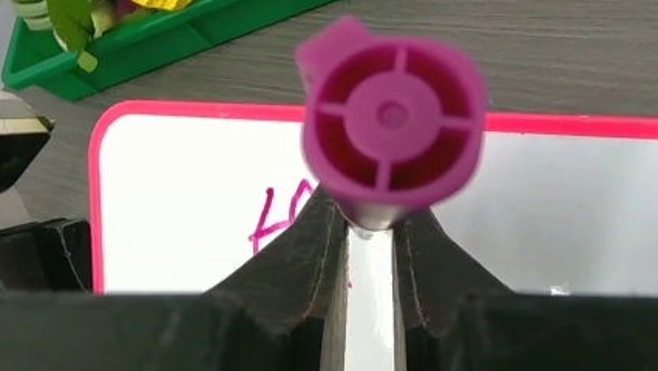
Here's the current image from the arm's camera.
Width-wise, the purple marker comes in at 1.7 cm.
Of the two, the whiteboard at (621, 206) and the purple marker, the farther is the whiteboard.
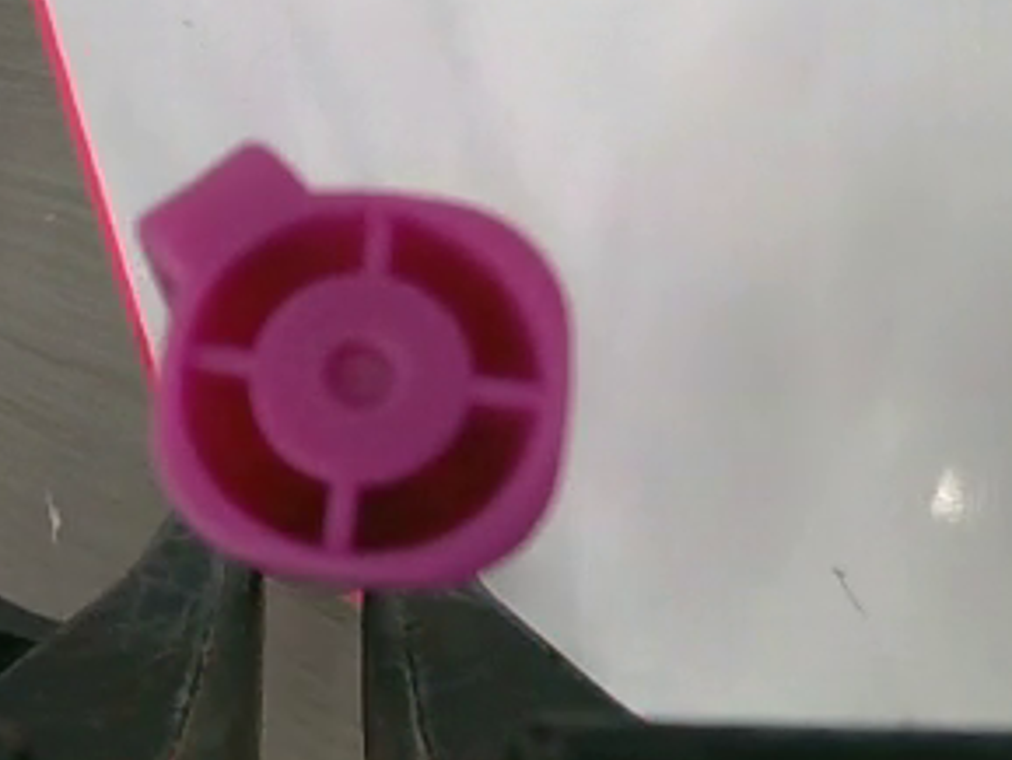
Width-wise, the purple plastic marker comes in at 2.1 cm.
